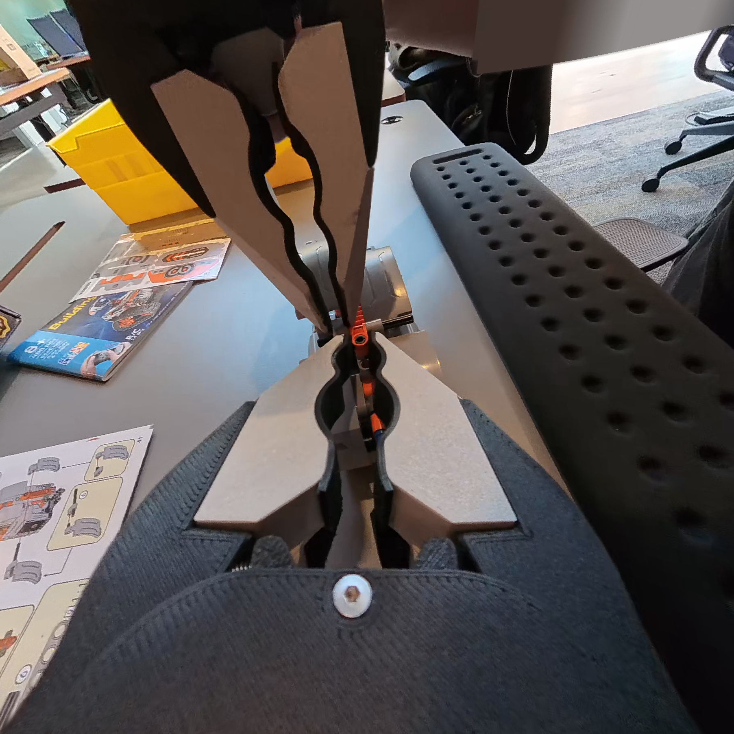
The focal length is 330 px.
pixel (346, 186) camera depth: 4.8 inches.
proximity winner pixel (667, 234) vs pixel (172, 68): Pixel (172, 68).
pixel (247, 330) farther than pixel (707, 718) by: 6.5 inches.
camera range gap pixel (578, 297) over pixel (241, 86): 3.0 inches.
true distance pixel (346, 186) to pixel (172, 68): 2.5 inches.
